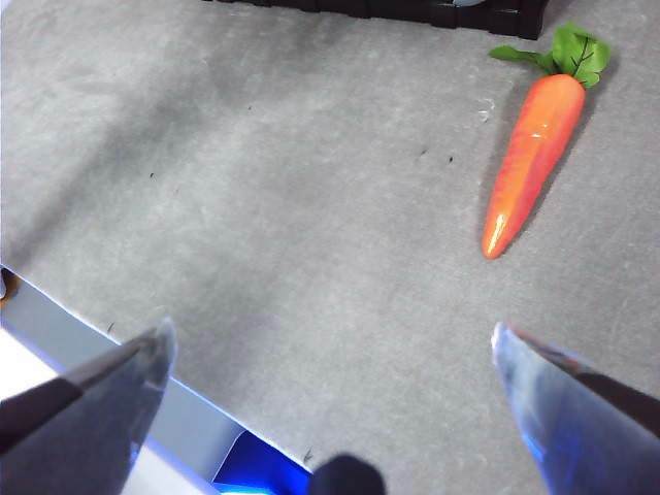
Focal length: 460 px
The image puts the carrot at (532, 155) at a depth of 32.3 cm.
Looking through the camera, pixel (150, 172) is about 48.1 cm away.
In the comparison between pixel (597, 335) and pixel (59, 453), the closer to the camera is pixel (59, 453).
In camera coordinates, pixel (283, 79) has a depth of 47.2 cm.
